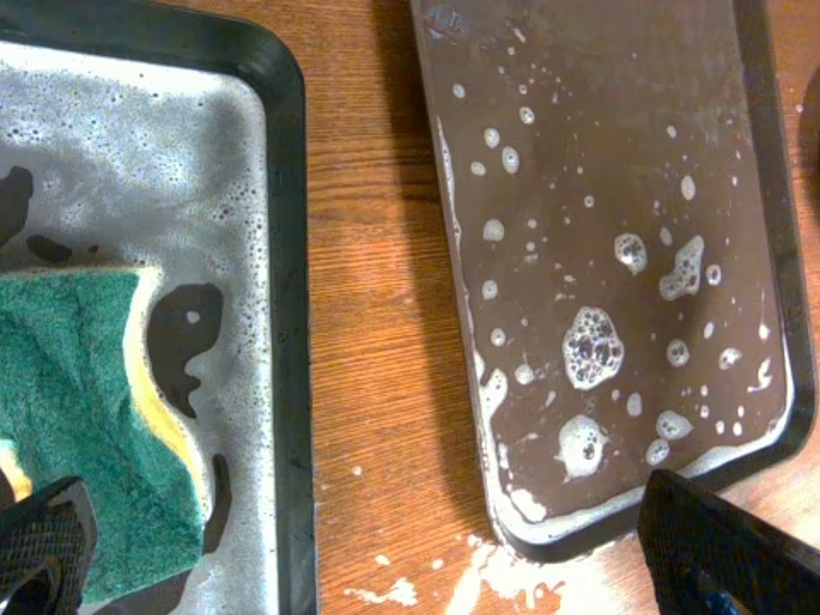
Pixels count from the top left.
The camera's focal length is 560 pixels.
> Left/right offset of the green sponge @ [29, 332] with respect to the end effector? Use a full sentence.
In the left-right direction, the green sponge @ [29, 332] is displaced from the claw by 4.5 in left.
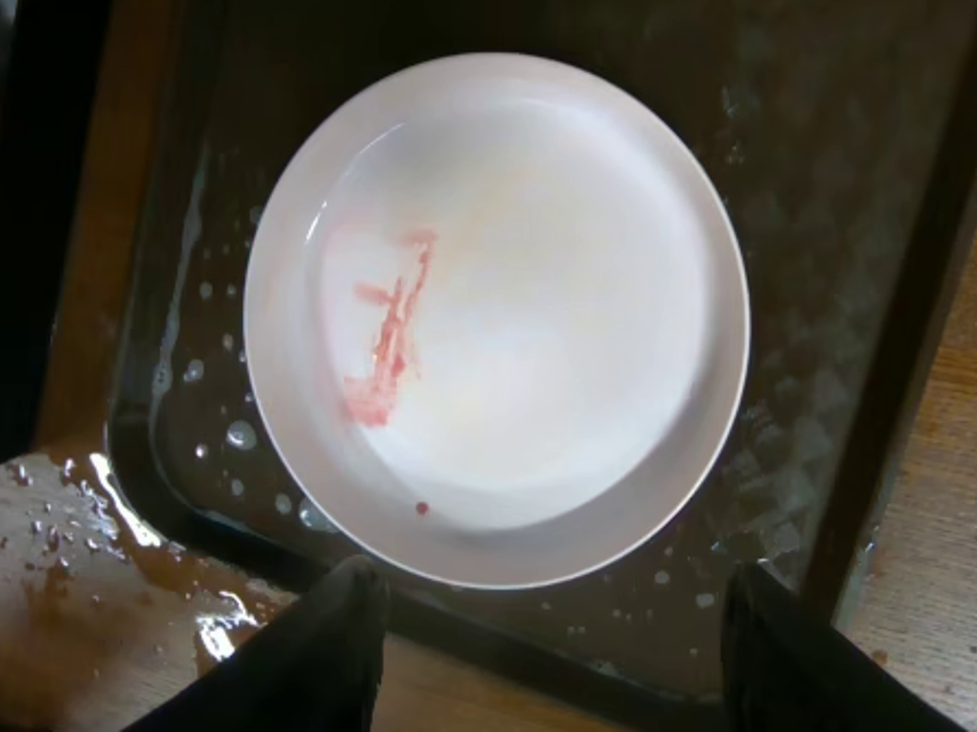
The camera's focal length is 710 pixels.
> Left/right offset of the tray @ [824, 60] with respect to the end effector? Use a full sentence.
In the left-right direction, the tray @ [824, 60] is displaced from the claw by 3.6 in right.
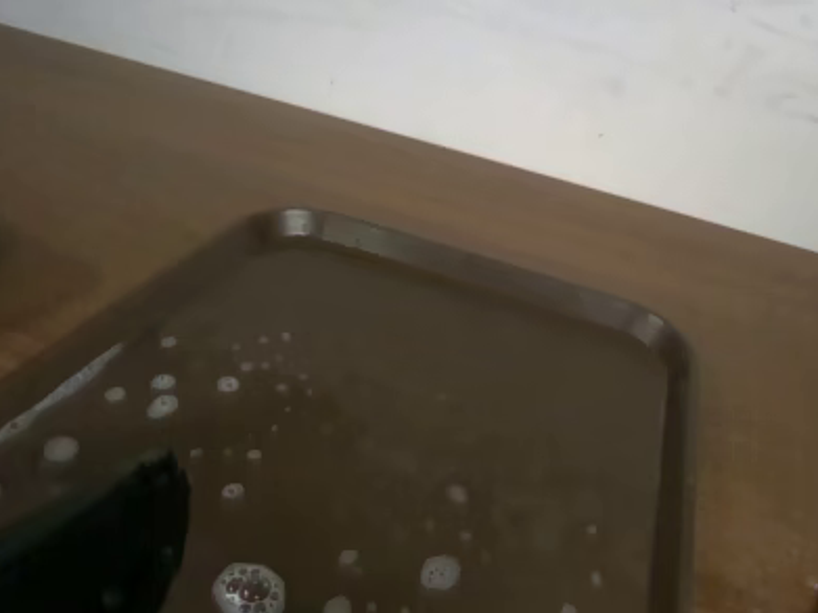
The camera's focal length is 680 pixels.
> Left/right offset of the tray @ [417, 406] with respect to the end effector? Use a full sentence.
In the left-right direction, the tray @ [417, 406] is displaced from the claw by 1.8 in left.
